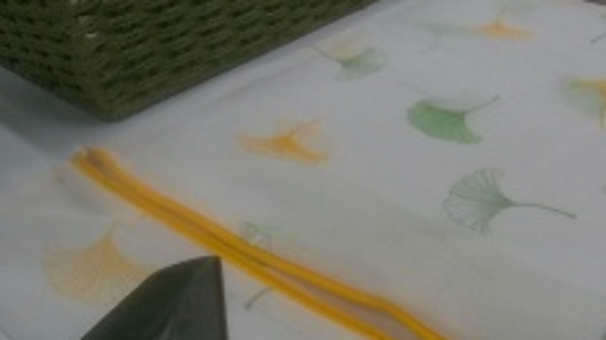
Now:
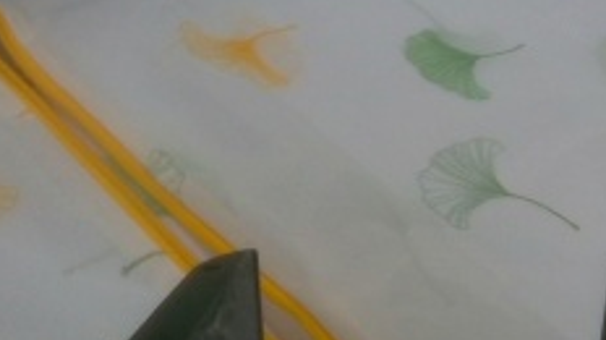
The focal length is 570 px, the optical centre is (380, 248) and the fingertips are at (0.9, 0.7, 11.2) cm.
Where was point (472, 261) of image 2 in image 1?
[499, 252]
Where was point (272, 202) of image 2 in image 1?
[339, 240]
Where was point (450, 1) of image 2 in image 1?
[432, 77]
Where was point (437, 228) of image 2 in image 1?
[467, 235]
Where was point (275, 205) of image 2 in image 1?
[341, 241]
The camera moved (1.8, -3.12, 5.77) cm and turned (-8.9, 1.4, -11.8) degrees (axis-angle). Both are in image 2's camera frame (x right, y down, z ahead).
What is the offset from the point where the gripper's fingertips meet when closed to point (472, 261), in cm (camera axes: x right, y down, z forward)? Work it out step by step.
Match in image 1: (499, 252)
Lens distortion: small
Without the rotation = (499, 252) rotated by (8.9, -1.4, 11.8) degrees = (491, 187)
Shift in y = 187 − 261 = -74 px
Pixels from centre = 187 − 248 = -61 px
Depth = (focal length × move down − pixels from centre × move ahead) ÷ shift = (570 × (-3.12) − (-61) × 5.77) ÷ (-74) = (-1778.4 − (-351.97)) ÷ (-74) = -1426.43 ÷ (-74) = 19.3 cm
Right of the camera = (x − centre x) × depth ÷ focal length = (472 − 380) × 19.3 ÷ 570 = 3.1 cm
Down from the camera = (y − centre y) × depth ÷ focal length = (261 − 248) × 19.3 ÷ 570 = 0.4 cm
Offset = (right, down, depth) − fingertips = (3.1, 0.4, 19.3) − (0.9, 0.7, 11.2) = (2.2, -0.3, 8.1) cm
Between the fingers? no
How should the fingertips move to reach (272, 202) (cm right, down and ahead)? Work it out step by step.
Match in image 1: (339, 240)
Lens distortion: small
Without the rotation = (339, 240) rotated by (8.9, -1.4, 11.8) degrees = (336, 141)
Shift in x = 336 − 272 = 64 px
Pixels from centre = 336 − 380 = -44 px
Depth = (focal length × move right − pixels from centre × move ahead) ÷ shift = (570 × 1.8 − (-44) × 5.77) ÷ 64 = (1026 − (-253.88)) ÷ 64 = 1279.88 ÷ 64 = 20.0 cm
Right of the camera = (x − centre x) × depth ÷ focal length = (272 − 380) × 20.0 ÷ 570 = -3.8 cm
Down from the camera = (y − centre y) × depth ÷ focal length = (202 − 248) × 20.0 ÷ 570 = -1.6 cm
Offset = (right, down, depth) − fingertips = (-3.8, -1.6, 20.0) − (0.9, 0.7, 11.2) = (-4.7, -2.3, 8.8) cm
Between the fingers? no
